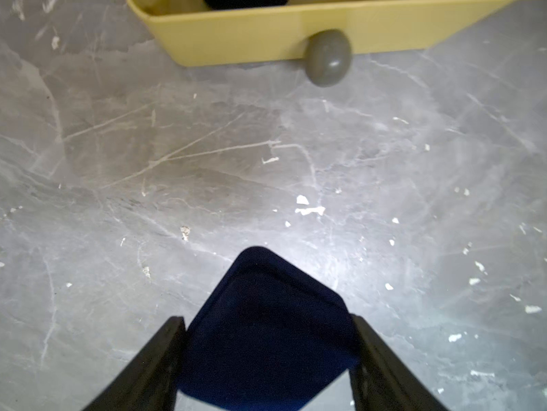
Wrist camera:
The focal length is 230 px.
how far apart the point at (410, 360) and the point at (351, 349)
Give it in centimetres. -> It's about 20.3 cm.
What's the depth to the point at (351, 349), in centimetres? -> 7.8 cm from the camera.
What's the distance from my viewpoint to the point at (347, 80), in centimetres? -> Estimated at 17.5 cm.
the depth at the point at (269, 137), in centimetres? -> The depth is 17.5 cm.
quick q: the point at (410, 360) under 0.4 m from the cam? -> Yes.
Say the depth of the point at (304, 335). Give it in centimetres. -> Looks like 7.9 cm.
